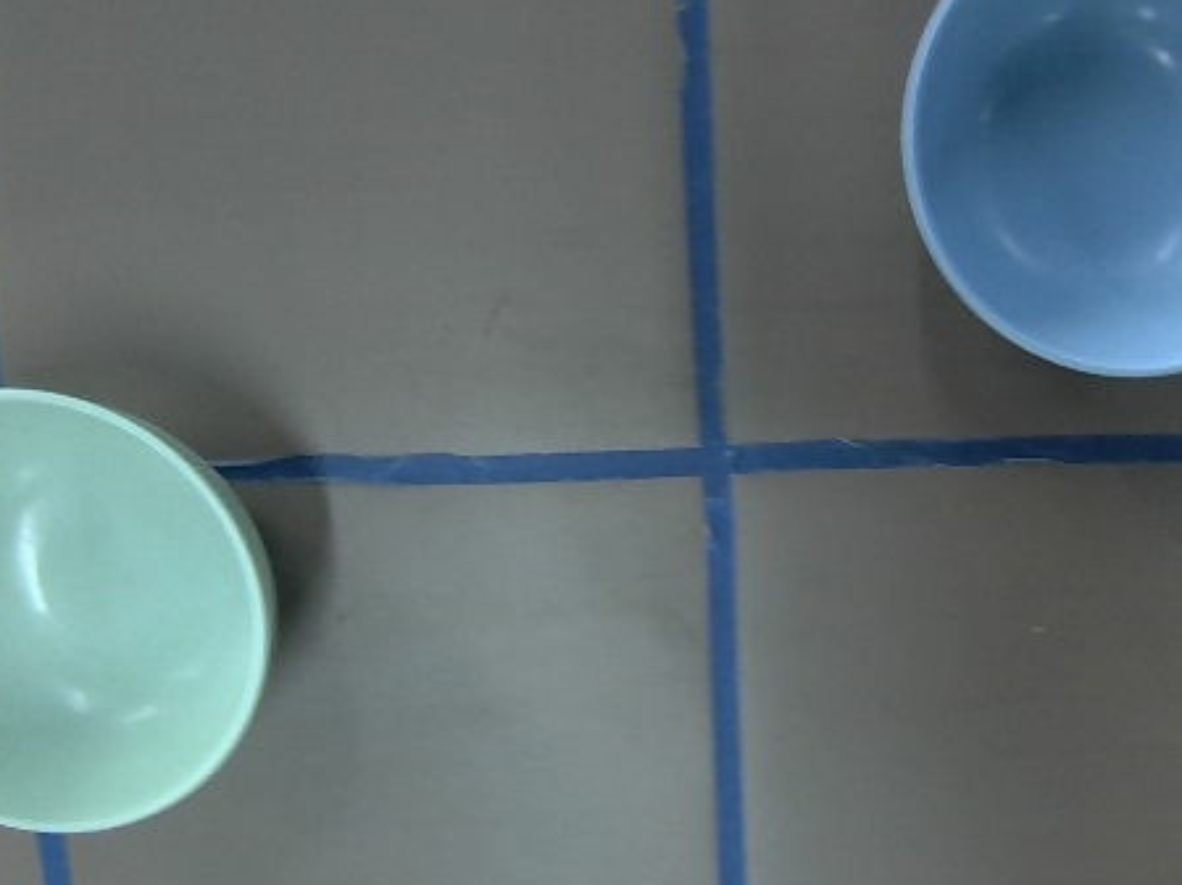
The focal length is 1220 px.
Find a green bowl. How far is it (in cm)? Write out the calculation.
Position in the image: (80, 599)
Opposite edges: (80, 401), (80, 831)
Apparent size = 831 - 401 = 430 px
True size: about 13.3 cm
Distance = focal length * true size / apparent size = 1220 * 13.3 / 430 = 37.7 cm
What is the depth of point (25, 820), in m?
0.375
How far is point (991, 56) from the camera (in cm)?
36.9
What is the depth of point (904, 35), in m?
0.392
